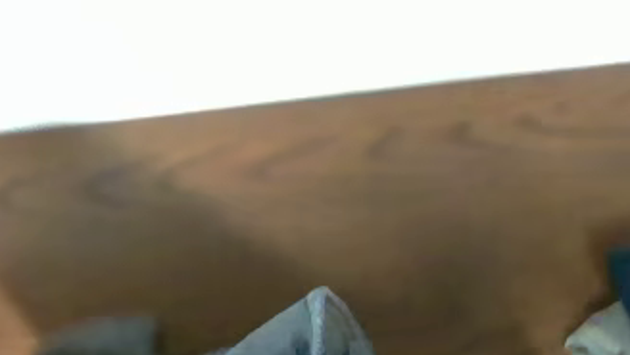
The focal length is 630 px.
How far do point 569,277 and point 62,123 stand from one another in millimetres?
608

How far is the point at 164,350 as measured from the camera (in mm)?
598

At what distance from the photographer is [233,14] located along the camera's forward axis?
2.105ft

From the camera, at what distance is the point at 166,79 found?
716 mm

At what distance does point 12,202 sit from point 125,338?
0.25 metres

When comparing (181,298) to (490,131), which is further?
(490,131)

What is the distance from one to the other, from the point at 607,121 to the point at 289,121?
1.157ft

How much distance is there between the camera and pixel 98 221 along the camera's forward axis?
695mm

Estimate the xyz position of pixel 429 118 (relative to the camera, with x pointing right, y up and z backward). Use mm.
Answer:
(130, 68, -706)

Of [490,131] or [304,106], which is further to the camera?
[304,106]

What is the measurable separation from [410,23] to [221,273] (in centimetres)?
32.5

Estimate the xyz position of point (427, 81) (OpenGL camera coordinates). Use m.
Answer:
(0.132, 0.113, -0.727)

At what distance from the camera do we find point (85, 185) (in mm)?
729

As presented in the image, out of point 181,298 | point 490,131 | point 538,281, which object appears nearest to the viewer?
point 538,281

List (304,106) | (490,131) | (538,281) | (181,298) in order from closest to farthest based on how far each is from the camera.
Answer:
(538,281)
(181,298)
(490,131)
(304,106)

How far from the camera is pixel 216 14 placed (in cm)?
64.1

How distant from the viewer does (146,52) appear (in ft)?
2.24

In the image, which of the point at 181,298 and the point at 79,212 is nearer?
the point at 181,298

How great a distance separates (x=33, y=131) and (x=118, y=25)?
23.1 cm

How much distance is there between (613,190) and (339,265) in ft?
0.93

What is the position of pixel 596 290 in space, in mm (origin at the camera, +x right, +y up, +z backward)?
(256, -103, -564)

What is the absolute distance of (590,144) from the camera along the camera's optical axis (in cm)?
65.3

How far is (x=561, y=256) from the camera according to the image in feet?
1.93
